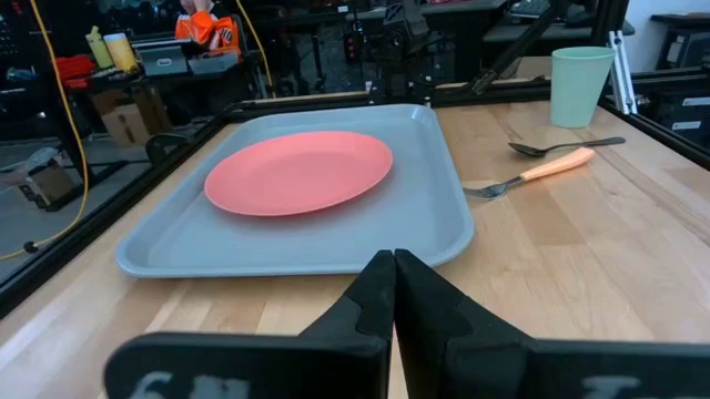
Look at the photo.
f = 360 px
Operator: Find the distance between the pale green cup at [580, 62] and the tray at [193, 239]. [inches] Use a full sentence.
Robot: Taking depth into account, the pale green cup at [580, 62] and the tray at [193, 239] are 22.2 in apart.
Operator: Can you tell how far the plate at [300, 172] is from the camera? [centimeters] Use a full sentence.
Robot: Seen from the camera, the plate at [300, 172] lies at a depth of 50.0 cm.
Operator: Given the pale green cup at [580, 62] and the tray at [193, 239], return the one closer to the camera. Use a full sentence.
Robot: Comparing the pale green cup at [580, 62] and the tray at [193, 239], the smaller distance from the camera belongs to the tray.
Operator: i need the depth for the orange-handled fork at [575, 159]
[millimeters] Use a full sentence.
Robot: The orange-handled fork at [575, 159] has a depth from the camera of 447 mm.
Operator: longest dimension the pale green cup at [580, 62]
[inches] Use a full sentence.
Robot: Measured end to end, the pale green cup at [580, 62] is approximately 4.8 in.
